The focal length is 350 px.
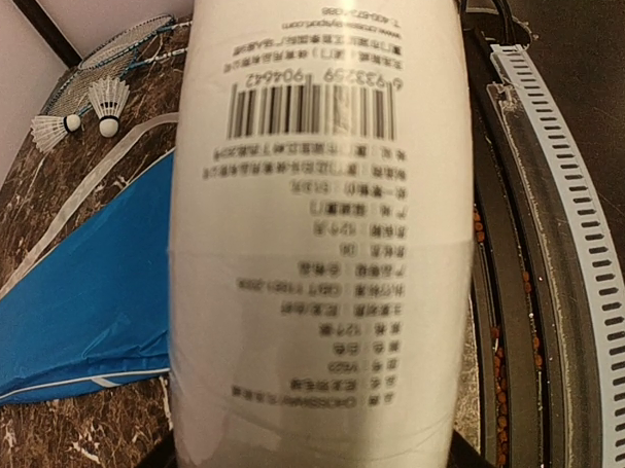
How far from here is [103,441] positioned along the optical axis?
23.1 centimetres

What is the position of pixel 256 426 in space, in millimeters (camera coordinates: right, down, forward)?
(-8, 27, 44)

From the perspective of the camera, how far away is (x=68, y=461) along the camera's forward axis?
0.743 feet

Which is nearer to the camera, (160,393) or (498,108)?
(160,393)

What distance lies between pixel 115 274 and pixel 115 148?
0.180m

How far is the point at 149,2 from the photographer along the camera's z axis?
57.2cm

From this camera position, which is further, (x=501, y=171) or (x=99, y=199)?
(x=99, y=199)

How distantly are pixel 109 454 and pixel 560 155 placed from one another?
1.116 ft

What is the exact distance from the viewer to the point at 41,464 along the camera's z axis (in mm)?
228

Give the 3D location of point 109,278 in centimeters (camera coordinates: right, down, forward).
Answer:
(-18.3, 4.0, 28.2)

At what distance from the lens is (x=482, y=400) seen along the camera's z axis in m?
0.193

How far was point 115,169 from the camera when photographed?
37.6 centimetres

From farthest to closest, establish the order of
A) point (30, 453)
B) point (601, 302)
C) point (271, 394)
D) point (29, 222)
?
point (29, 222)
point (30, 453)
point (601, 302)
point (271, 394)

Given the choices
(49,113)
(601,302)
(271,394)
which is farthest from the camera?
(49,113)

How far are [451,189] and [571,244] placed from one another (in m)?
0.239

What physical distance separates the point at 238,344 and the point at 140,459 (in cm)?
6.0

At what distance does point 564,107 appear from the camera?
0.872 ft

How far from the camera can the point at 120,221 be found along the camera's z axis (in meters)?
0.303

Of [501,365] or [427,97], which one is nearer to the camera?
[427,97]

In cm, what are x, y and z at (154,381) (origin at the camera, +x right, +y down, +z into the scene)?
(-12.6, 11.9, 24.8)

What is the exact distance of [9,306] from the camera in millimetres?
287

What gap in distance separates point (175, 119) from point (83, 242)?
17.9 cm

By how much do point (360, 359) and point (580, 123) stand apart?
0.344 meters
